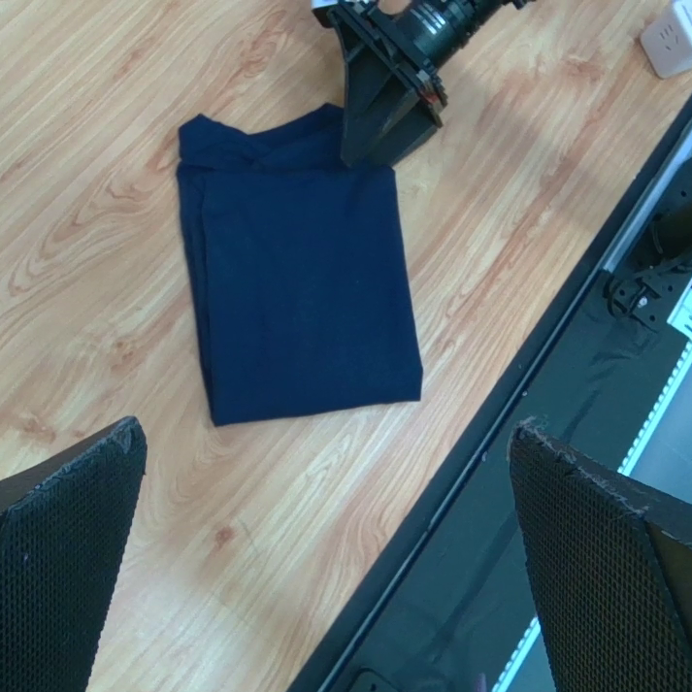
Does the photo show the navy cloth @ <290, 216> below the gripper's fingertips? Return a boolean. False.
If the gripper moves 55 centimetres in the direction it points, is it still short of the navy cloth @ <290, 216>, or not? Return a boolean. False
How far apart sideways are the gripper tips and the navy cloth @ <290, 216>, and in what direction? 35 millimetres left or so.
